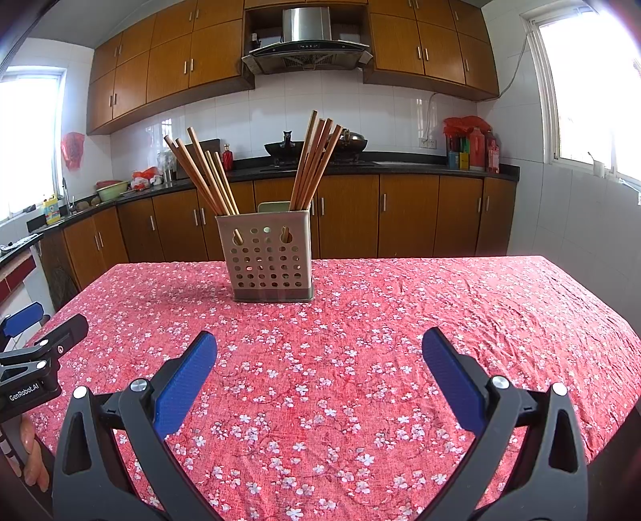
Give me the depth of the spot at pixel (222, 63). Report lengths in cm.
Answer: approx. 122.5 cm
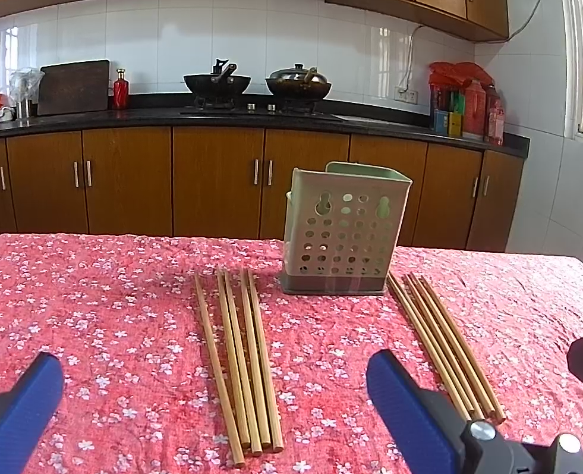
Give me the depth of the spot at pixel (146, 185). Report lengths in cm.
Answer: approx. 143.6 cm
